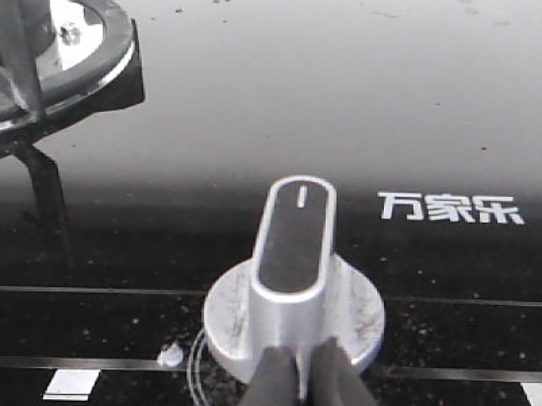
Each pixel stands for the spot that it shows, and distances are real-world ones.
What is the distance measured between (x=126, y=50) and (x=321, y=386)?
0.871ft

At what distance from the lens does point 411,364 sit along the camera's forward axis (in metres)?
0.171

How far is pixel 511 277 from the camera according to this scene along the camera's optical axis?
0.658 feet

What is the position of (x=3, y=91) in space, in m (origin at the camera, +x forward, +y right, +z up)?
(0.271, -0.105, 0.044)

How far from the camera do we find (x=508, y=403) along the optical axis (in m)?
0.160

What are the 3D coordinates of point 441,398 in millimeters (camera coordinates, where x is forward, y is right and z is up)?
(162, 42, -48)

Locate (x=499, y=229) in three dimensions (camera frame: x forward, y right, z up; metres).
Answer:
(0.221, 0.077, -0.009)

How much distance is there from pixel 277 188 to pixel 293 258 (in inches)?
1.18

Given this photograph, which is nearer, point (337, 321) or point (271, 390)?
point (271, 390)

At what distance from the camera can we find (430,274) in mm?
201

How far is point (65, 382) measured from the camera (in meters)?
0.168

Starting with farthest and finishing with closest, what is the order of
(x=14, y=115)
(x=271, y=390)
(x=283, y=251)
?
(x=14, y=115) → (x=283, y=251) → (x=271, y=390)

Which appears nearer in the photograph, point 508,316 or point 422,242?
point 508,316

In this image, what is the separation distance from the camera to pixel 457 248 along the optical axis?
0.698 ft

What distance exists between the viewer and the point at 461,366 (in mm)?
170

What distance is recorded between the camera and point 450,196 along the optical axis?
0.784 feet

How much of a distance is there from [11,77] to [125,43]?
85mm

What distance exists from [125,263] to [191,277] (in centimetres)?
2.2

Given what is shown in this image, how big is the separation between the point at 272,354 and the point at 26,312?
0.350 feet

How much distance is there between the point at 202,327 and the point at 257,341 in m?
0.048

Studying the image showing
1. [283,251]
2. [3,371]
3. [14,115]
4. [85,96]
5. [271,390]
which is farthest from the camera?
[85,96]

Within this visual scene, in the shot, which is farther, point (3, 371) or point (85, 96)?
point (85, 96)

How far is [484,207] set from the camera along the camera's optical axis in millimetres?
233
